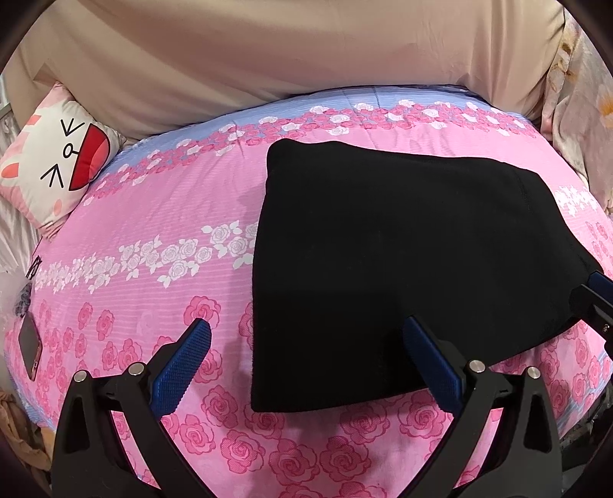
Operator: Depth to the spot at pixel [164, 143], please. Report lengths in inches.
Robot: About 18.4 in from the camera.
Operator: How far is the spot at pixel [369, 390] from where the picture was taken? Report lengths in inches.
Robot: Somewhere near 4.1 in.
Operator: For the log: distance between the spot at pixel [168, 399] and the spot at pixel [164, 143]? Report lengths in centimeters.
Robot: I get 59.7 cm.
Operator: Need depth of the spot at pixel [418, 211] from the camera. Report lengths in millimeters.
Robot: 155 mm.
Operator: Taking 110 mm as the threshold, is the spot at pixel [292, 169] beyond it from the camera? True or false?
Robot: True.
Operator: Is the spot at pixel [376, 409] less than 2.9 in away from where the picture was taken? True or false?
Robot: False.
